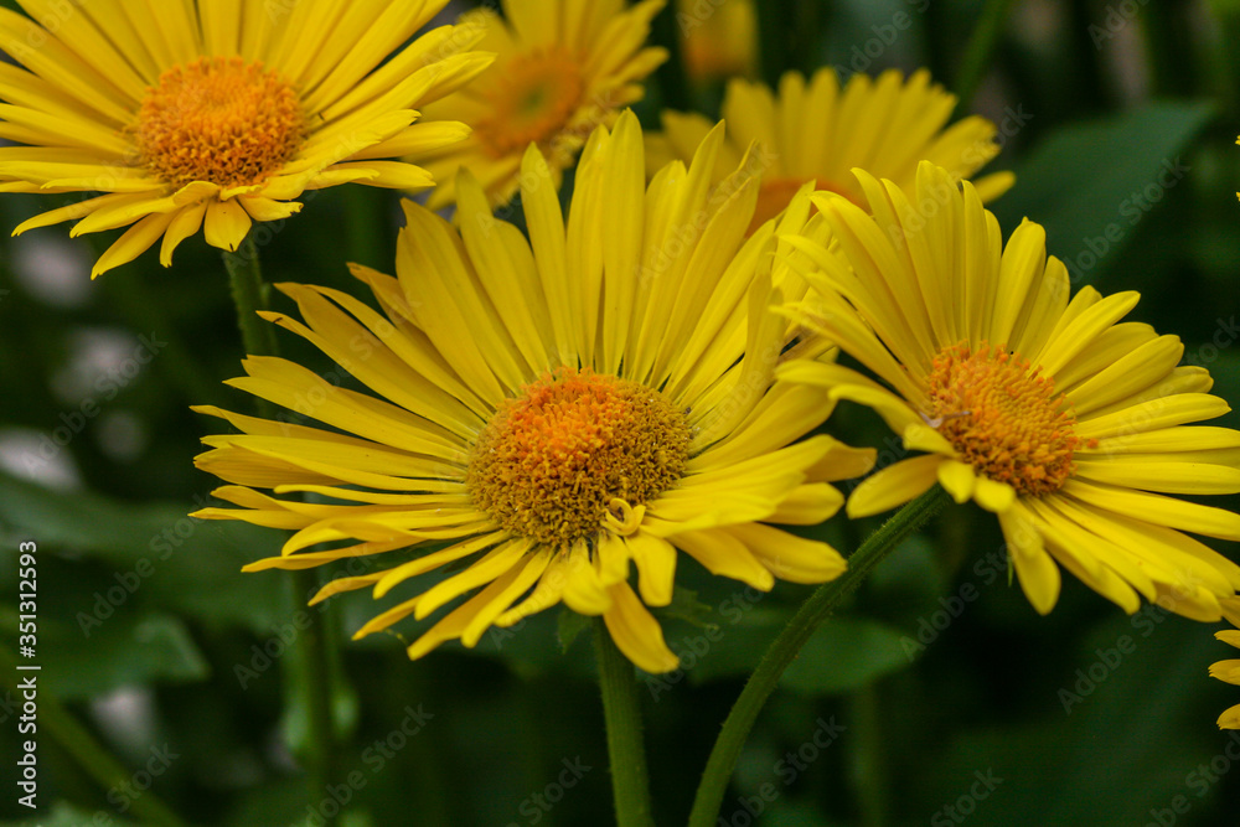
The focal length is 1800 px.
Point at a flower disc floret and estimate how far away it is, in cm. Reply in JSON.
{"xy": [575, 455], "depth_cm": 15.4}
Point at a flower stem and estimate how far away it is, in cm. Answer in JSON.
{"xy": [251, 299], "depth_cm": 15.4}
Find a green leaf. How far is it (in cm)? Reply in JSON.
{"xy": [1102, 182], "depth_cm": 20.5}
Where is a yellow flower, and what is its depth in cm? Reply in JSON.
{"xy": [554, 404], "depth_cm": 16.2}
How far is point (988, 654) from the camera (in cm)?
22.4
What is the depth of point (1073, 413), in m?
0.15
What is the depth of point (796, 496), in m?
0.13
